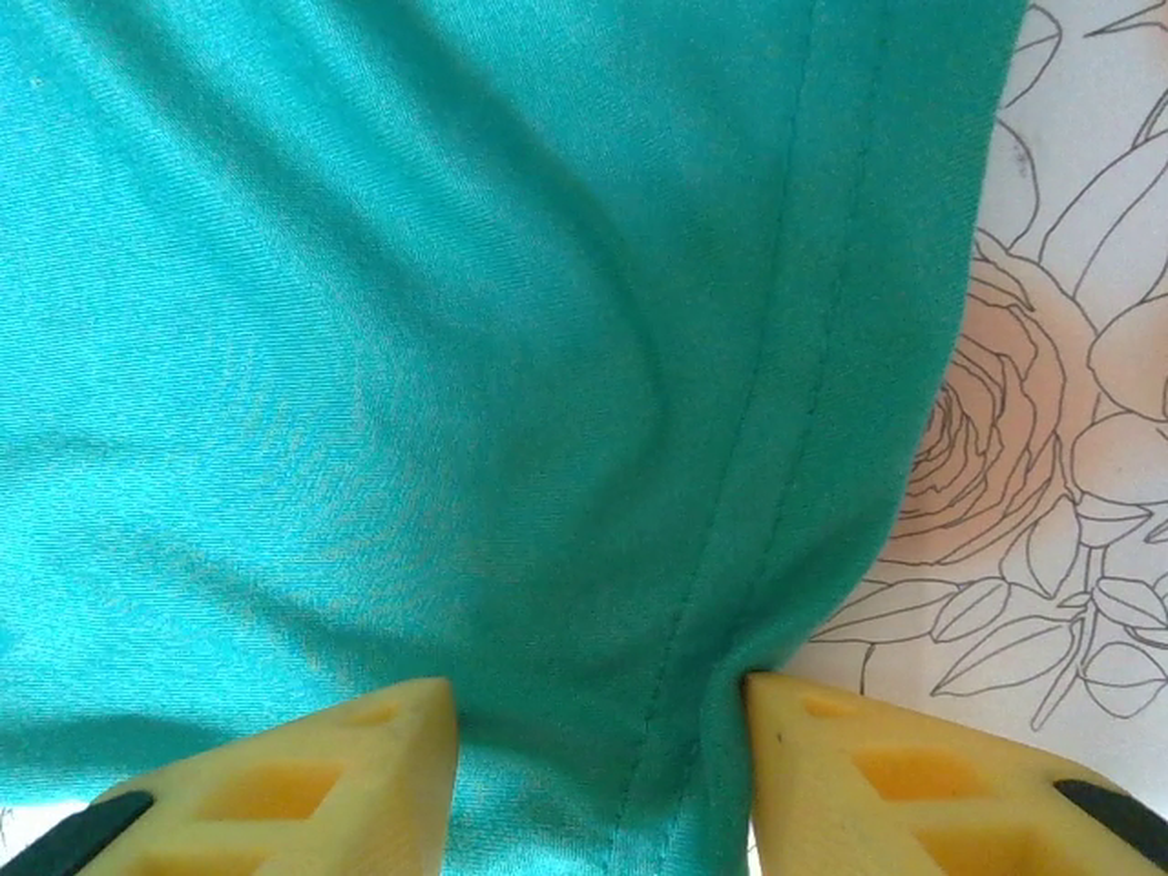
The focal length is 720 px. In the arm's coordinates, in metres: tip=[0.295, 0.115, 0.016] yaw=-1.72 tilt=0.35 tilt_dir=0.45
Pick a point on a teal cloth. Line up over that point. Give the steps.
Teal cloth: pixel (488, 345)
Spot straight below the gripper: (602, 696)
Offset right in the picture ≈ -0.014 m
Offset up in the picture ≈ 0.047 m
Picture right, in the arm's axes = (cos(yaw), sin(yaw)) = (cos(-1.72), sin(-1.72)) = (-0.149, -0.989)
Picture up, in the arm's axes = (-sin(yaw), cos(yaw)) = (0.989, -0.149)
Move = offset right × picture right + offset up × picture up = -0.014 × (-0.149, -0.989) + 0.047 × (0.989, -0.149) = (0.049, 0.007) m
Target = tip + move = (0.295, 0.115) + (0.049, 0.007) = (0.344, 0.122) m
Length of the move = √(0.049² + 0.007²) = 0.049 m
Lined up before the move (within 0.02 m)? 0.049 ≥ 0.02, so no
